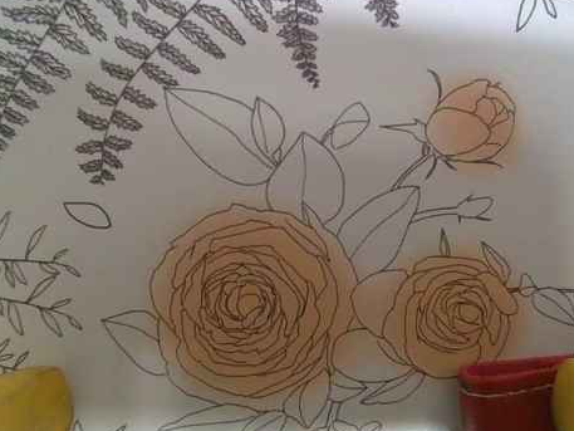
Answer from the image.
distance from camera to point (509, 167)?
3.9 inches.
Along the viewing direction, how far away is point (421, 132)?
3.8 inches.
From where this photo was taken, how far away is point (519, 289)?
4.0 inches.
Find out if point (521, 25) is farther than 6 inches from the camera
No.
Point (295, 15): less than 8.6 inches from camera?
Yes.
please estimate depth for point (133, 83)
3.7 inches.
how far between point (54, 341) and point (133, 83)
2.0 inches.
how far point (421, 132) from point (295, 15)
1.3 inches.
